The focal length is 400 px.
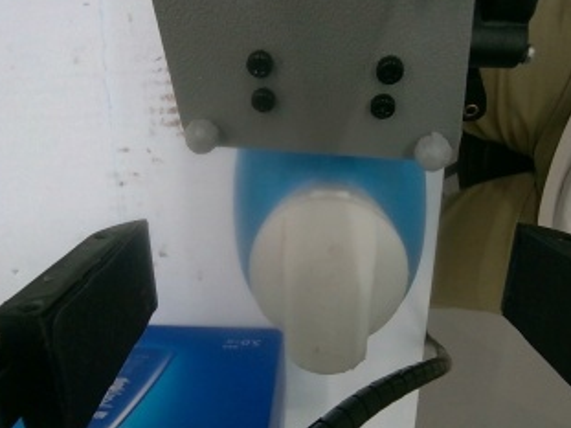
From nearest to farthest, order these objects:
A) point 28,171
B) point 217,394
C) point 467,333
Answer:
point 217,394
point 28,171
point 467,333

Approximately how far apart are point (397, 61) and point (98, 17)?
1.152 ft

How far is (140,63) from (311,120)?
31.7cm

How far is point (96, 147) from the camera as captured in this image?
1.192ft

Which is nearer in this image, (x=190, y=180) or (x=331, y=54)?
(x=331, y=54)

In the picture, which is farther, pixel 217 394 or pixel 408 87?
pixel 217 394

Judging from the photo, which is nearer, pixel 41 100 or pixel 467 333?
pixel 41 100

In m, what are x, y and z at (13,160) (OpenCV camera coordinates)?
(-0.256, -0.050, 0.372)

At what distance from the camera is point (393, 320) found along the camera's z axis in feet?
1.26

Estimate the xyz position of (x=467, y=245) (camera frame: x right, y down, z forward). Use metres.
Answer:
(0.223, 0.038, 0.487)

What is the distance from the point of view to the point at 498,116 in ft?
1.50

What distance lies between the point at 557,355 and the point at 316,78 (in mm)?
74

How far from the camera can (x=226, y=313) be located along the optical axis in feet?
1.29

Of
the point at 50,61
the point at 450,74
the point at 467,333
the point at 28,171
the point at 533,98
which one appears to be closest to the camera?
the point at 450,74

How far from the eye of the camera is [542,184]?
46.3 centimetres

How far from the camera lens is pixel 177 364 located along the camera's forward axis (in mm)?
337

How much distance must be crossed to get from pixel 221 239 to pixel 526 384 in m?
1.16

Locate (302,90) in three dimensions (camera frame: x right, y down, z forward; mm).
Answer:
(3, -23, 74)

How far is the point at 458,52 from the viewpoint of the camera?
0.225 ft

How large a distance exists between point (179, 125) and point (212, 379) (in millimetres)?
216

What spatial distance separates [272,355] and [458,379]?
3.278 feet

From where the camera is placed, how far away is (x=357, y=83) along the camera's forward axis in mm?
72

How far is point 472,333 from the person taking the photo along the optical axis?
1098mm
